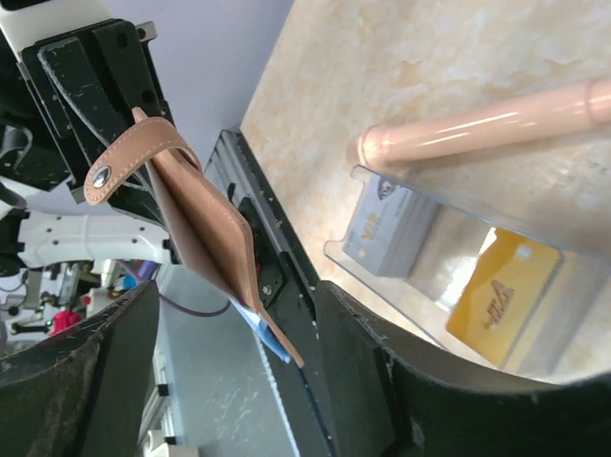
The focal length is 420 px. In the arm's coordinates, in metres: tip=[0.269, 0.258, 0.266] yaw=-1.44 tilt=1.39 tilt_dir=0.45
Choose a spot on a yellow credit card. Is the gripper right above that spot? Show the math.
Yellow credit card: at (504, 294)
Where the gripper would land: (542, 322)
Offset right in the image ≈ -0.019 m
Offset up in the image ≈ 0.020 m
Image right, in the arm's axes = (cos(yaw), sin(yaw)) = (cos(-1.44), sin(-1.44)) = (0.130, -0.991)
Image up, in the arm's axes = (-sin(yaw), cos(yaw)) = (0.991, 0.130)
Move = offset right × image right + offset up × image up = -0.019 × (0.130, -0.991) + 0.020 × (0.991, 0.130) = (0.017, 0.021) m
New position = tip + move = (0.269, 0.258) + (0.017, 0.021) = (0.286, 0.279) m
Length of the move = √(0.017² + 0.021²) = 0.027 m
Lined up (within 0.02 m)? 0.027 ≥ 0.02, so no
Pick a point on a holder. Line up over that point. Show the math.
Holder: at (211, 223)
Where the gripper would land: (542, 322)
Offset right in the image ≈ -0.018 m
Offset up in the image ≈ 0.030 m
Image right, in the arm's axes = (cos(yaw), sin(yaw)) = (cos(-1.44), sin(-1.44)) = (0.130, -0.991)
Image up, in the arm's axes = (-sin(yaw), cos(yaw)) = (0.991, 0.130)
Move = offset right × image right + offset up × image up = -0.018 × (0.130, -0.991) + 0.030 × (0.991, 0.130) = (0.027, 0.022) m
New position = tip + move = (0.269, 0.258) + (0.027, 0.022) = (0.296, 0.280) m
Length of the move = √(0.027² + 0.022²) = 0.035 m
Lined up to begin with (within 0.02 m)? 0.035 ≥ 0.02, so no
